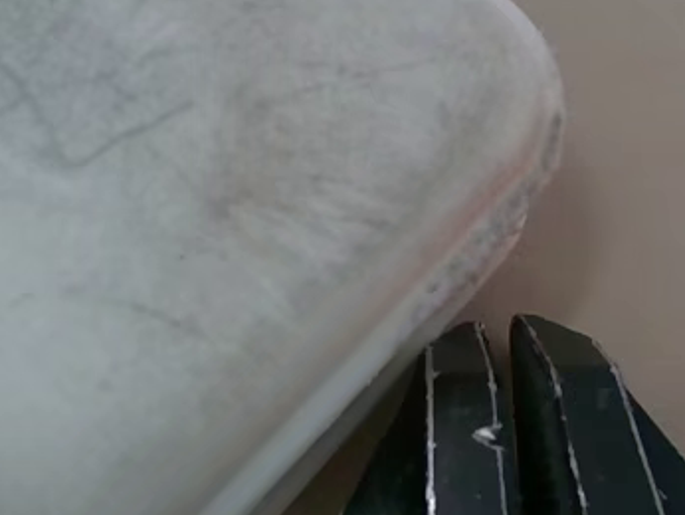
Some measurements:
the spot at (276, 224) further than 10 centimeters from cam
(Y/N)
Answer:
N
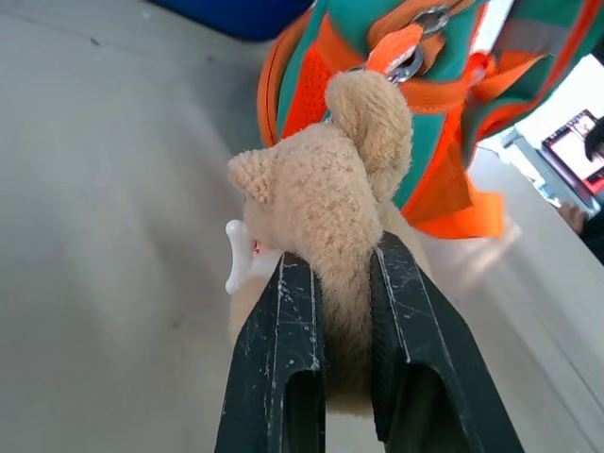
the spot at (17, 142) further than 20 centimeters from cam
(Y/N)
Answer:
N
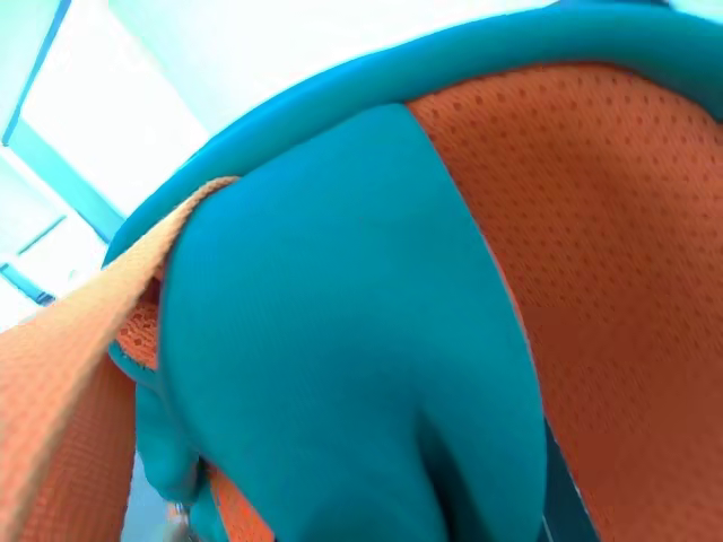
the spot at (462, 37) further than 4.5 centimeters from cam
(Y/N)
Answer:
Y
